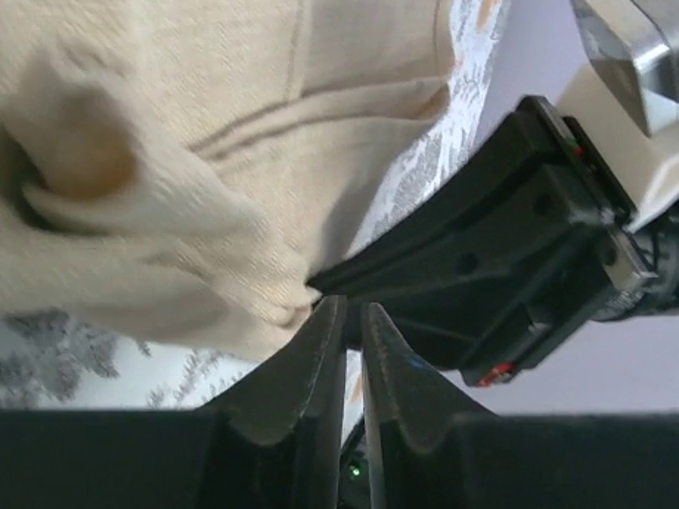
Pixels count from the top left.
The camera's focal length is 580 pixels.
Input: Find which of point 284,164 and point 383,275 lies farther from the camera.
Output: Point 383,275.
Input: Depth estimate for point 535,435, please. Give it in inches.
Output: 1.3 inches.
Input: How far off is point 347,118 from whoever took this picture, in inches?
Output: 8.2 inches.
